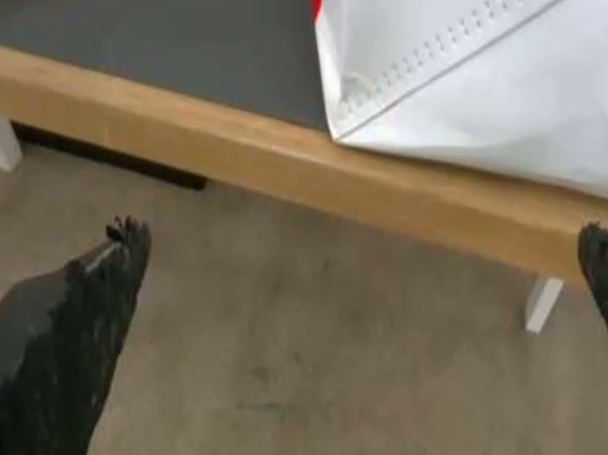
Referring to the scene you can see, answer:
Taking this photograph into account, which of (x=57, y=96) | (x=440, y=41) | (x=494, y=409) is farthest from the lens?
(x=494, y=409)

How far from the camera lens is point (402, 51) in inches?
8.23

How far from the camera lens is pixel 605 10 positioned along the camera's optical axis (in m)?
0.17

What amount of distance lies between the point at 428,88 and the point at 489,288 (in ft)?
3.74

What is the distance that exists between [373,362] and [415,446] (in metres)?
0.16

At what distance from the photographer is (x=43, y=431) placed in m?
0.09

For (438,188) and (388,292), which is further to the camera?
(388,292)

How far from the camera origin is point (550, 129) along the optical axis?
7.93 inches

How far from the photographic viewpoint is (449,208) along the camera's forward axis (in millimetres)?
227

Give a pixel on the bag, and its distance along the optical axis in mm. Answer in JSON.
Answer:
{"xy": [583, 13], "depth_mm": 176}

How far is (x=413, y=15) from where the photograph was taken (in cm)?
20.0

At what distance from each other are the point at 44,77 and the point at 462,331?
108.7cm

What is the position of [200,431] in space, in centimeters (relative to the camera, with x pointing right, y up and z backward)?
(-20.7, -31.0, -106.6)

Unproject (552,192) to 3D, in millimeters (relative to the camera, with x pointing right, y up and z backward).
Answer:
(107, 11, -224)

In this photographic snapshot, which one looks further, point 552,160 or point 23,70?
point 23,70

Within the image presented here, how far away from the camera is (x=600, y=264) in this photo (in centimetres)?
11.4

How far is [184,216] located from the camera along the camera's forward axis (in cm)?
133.7

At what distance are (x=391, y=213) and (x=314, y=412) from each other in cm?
91.3
